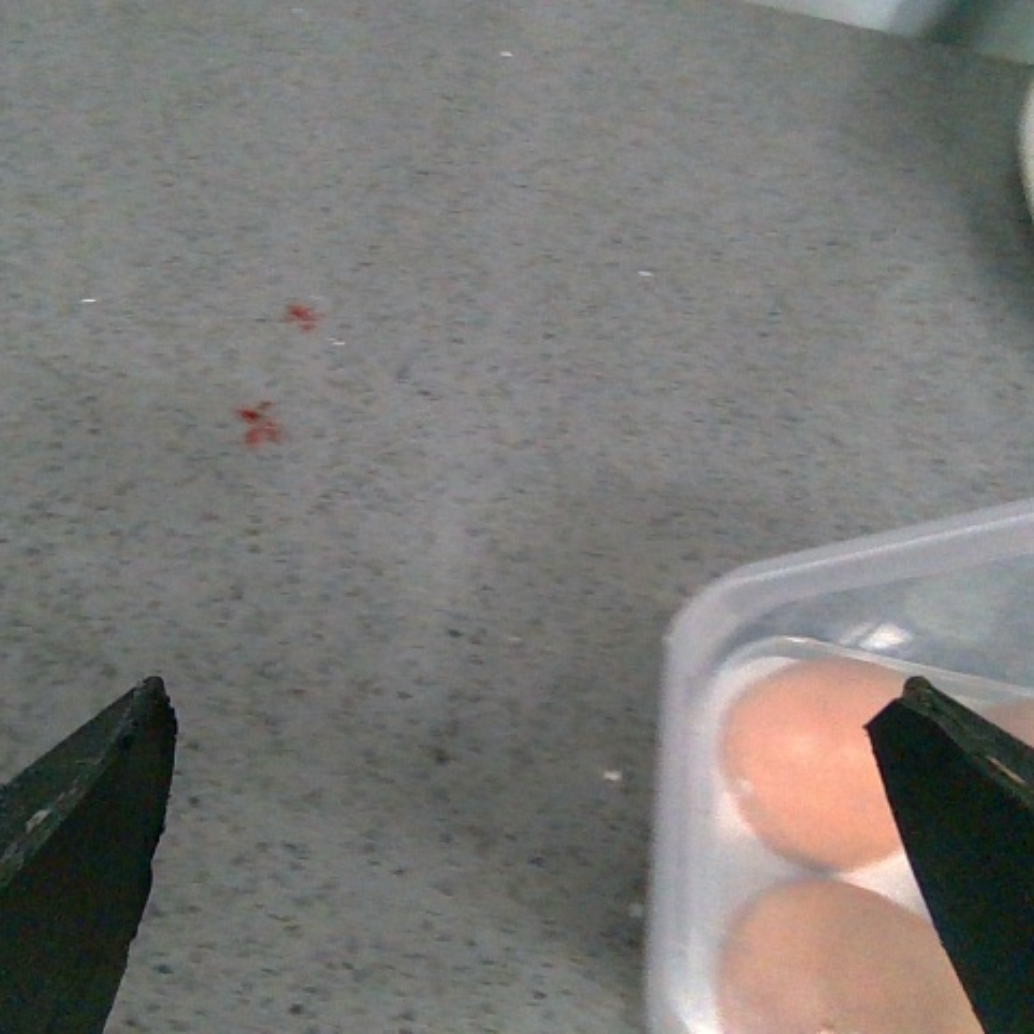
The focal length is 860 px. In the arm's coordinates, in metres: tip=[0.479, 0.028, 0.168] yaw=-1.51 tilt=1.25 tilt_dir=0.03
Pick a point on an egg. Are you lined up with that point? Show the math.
Egg: pixel (823, 957)
Spot straight below the gripper: (431, 962)
Error right in the image ≈ 0.059 m
Error up in the image ≈ -0.011 m
Image right, in the arm's axes = (cos(yaw), sin(yaw)) = (cos(-1.51), sin(-1.51)) = (0.061, -0.998)
Image up, in the arm's axes = (-sin(yaw), cos(yaw)) = (0.998, 0.061)
Move = error right × image right + error up × image up = 0.059 × (0.061, -0.998) + (-0.011) × (0.998, 0.061) = (-0.007, -0.060) m
Goal = tip + move = (0.479, 0.028) + (-0.007, -0.060) = (0.472, -0.032) m
Distance to move = √((-0.007)² + (-0.060)²) = 0.060 m
Lined up (within 0.02 m)? 0.060 ≥ 0.02, so no
